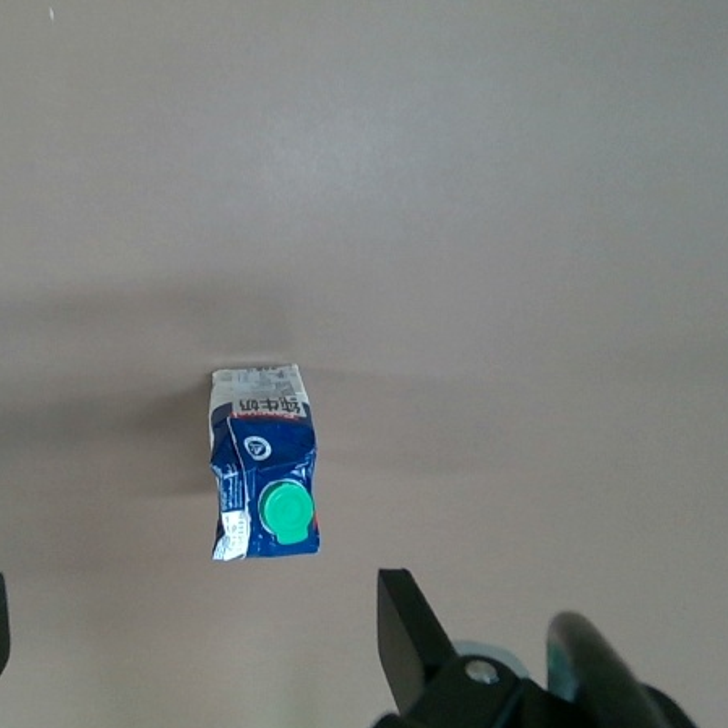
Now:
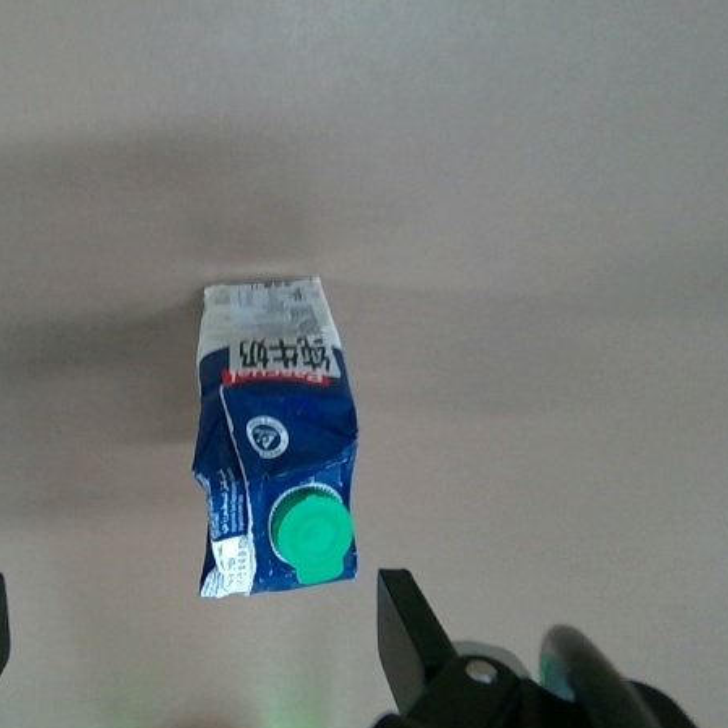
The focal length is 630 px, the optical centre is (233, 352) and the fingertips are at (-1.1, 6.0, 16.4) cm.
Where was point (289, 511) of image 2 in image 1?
[271, 493]
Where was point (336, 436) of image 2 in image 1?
[302, 448]
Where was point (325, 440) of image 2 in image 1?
[295, 450]
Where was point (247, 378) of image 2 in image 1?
[244, 415]
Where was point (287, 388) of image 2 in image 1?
[271, 421]
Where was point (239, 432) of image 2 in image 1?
[239, 443]
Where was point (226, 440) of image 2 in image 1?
[231, 448]
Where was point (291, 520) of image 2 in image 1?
[273, 499]
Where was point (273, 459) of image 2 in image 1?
[261, 460]
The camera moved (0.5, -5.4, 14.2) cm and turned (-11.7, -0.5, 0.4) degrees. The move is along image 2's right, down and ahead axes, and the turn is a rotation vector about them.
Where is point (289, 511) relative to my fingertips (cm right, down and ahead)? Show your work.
Match in image 1: (271, 493)
Lens distortion: small
Without the rotation = (271, 493) rotated by (11.7, 0.5, -0.4) degrees = (276, 362)
Shift in y = 362 - 511 = -149 px
Pixels from centre = 362 - 352 = 10 px
Depth = (focal length · move down - pixels from centre · move ahead) / shift = (630 · (-5.4) - 10 · 14.2) / (-149) = (-3402 - 142) / (-149) = -3544 / (-149) = 23.8 cm
Right of the camera = (x - centre x) · depth / focal length = (289 - 233) · 23.8 / 630 = 2.1 cm
Down from the camera = (y - centre y) · depth / focal length = (511 - 352) · 23.8 / 630 = 6.0 cm
From the fingertips = (right, down, depth) - fingertips = (2.1, 6.0, 23.8) - (-1.1, 6.0, 16.4) = (3.2, 0.0, 7.4) cm
Between the fingers? no
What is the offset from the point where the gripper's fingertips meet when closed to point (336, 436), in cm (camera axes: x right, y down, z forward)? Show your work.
Match in image 1: (302, 448)
Lens distortion: small
Without the rotation = (302, 448) rotated by (11.7, 0.5, -0.4) degrees = (307, 318)
Shift in y = 318 - 436 = -118 px
Pixels from centre = 318 - 352 = -34 px
Depth = (focal length · move down - pixels from centre · move ahead) / shift = (630 · (-5.4) - (-34) · 14.2) / (-118) = (-3402 - (-482.8)) / (-118) = -2919.2 / (-118) = 24.7 cm
Right of the camera = (x - centre x) · depth / focal length = (336 - 233) · 24.7 / 630 = 4.0 cm
Down from the camera = (y - centre y) · depth / focal length = (436 - 352) · 24.7 / 630 = 3.3 cm
From the fingertips = (right, down, depth) - fingertips = (4.0, 3.3, 24.7) - (-1.1, 6.0, 16.4) = (5.1, -2.7, 8.3) cm
Between the fingers? no
